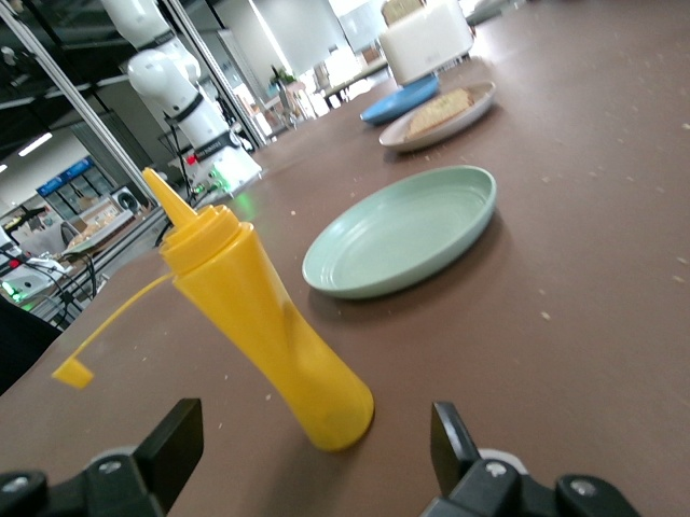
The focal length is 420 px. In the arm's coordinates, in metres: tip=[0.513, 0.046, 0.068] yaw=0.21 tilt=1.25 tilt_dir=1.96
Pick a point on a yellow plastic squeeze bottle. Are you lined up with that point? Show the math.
Yellow plastic squeeze bottle: pixel (214, 253)
Going straight down, the gripper lands at: (397, 505)
Offset right in the picture ≈ -0.019 m
Offset up in the picture ≈ 0.046 m
Picture right, in the arm's axes = (cos(yaw), sin(yaw)) = (cos(0.21), sin(0.21)) = (0.978, 0.208)
Picture up, in the arm's axes = (-sin(yaw), cos(yaw)) = (-0.208, 0.978)
Move = offset right · picture right + offset up · picture up = -0.019 · (0.978, 0.208) + 0.046 · (-0.208, 0.978) = (-0.028, 0.041) m
New position = tip + move = (0.513, 0.046) + (-0.028, 0.041) = (0.485, 0.087) m
Distance to move = √((-0.028)² + 0.041²) = 0.050 m
Lined up (within 0.02 m)? 0.050 ≥ 0.02, so no
